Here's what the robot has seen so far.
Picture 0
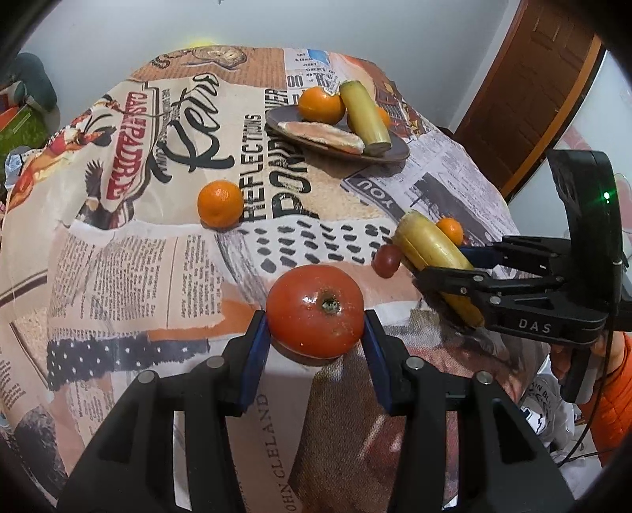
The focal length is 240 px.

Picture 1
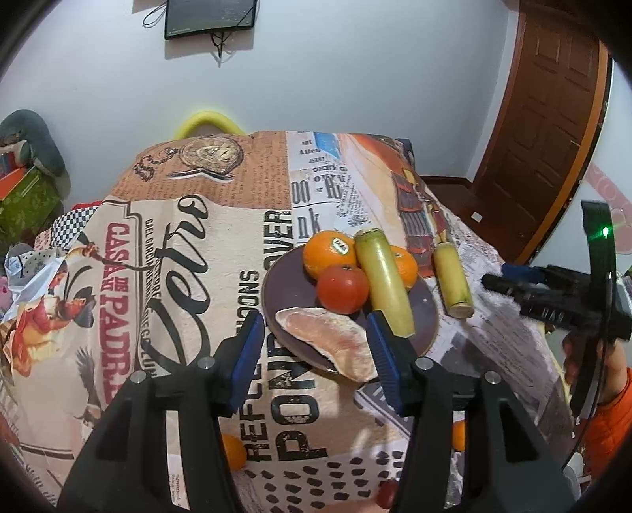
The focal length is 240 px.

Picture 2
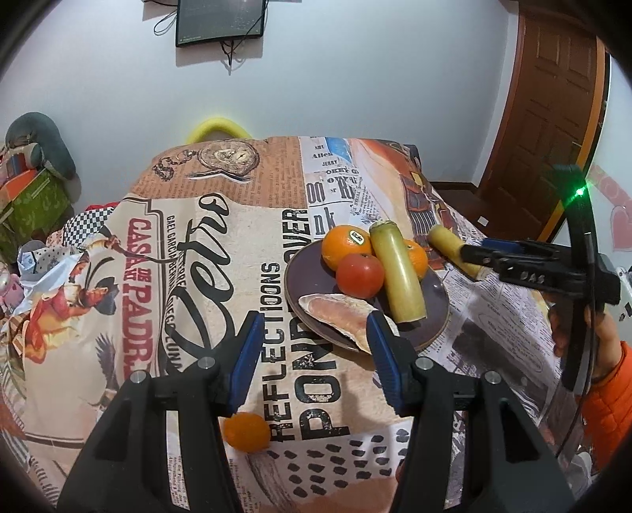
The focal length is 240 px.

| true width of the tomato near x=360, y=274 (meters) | 0.049 |
